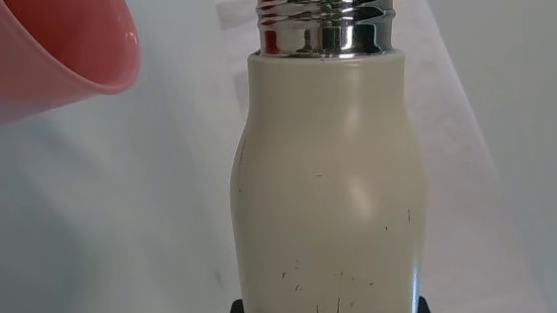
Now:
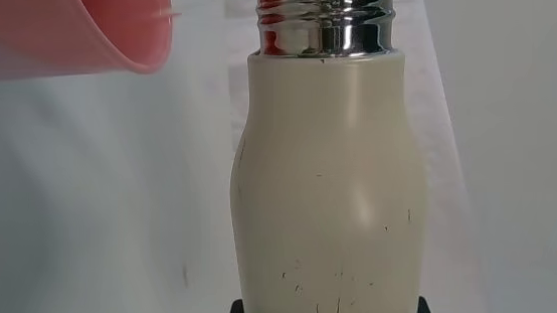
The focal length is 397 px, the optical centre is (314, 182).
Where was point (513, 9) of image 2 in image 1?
out of view
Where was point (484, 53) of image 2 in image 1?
[486, 10]
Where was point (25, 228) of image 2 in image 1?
[53, 255]
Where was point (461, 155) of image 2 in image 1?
[481, 118]
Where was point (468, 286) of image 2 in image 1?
[507, 248]
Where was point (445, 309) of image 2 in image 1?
[488, 275]
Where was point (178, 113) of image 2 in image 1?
[187, 128]
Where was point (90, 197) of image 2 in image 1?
[111, 219]
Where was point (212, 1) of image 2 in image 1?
[205, 16]
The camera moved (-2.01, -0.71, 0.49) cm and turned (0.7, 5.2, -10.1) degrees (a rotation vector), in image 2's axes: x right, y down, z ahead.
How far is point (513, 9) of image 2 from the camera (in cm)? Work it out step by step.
In image 1: out of view, so can't triangulate
Estimated depth ≈ 63.9 cm
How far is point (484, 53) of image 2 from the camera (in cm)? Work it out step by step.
In image 1: (486, 10)
Lens distortion: small
Corrected for the turn = (486, 10) rotated by (-0.7, -5.2, 10.1) degrees = (470, 50)
Disparity in x = 470 - 484 = -14 px
Pixels from centre = 470 - 314 = 156 px
Depth = (focal length * move right - pixels from centre * move ahead) / disparity = (397 * (-2.01) - 156 * 0.49) / (-14) = (-797.97 - 76.44) / (-14) = -874.41 / (-14) = 62.5 cm
